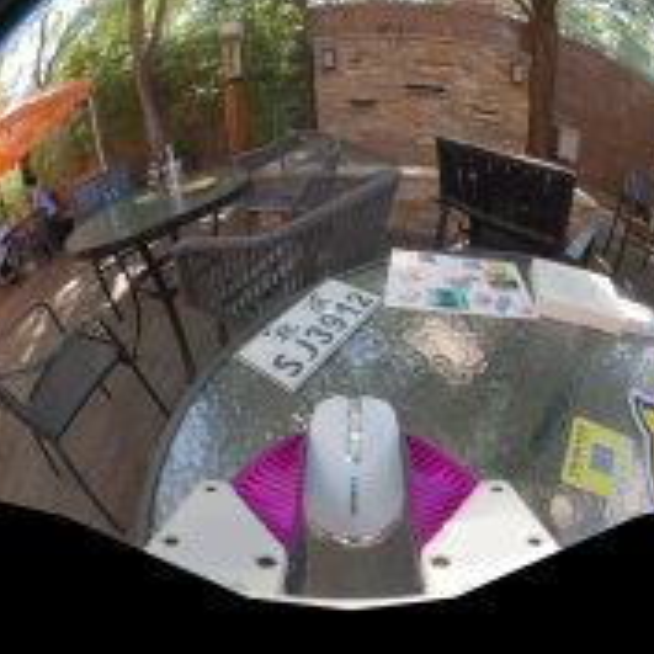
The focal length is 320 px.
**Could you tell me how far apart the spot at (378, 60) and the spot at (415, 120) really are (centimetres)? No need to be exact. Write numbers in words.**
eighty-seven centimetres

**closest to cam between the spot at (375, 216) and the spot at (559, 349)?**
the spot at (559, 349)

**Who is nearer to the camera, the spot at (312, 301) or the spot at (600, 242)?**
the spot at (312, 301)

